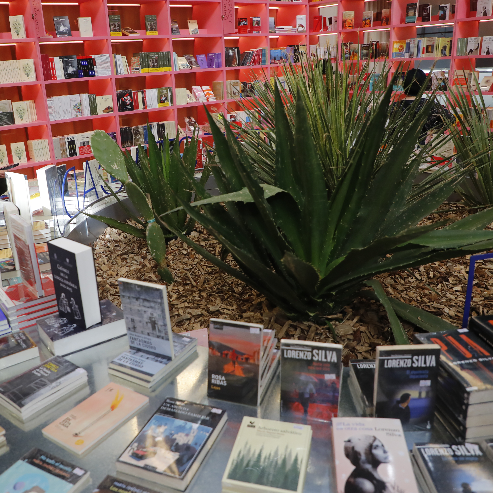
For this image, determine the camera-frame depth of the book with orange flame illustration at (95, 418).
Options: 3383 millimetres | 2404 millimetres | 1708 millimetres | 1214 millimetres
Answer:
1214 millimetres
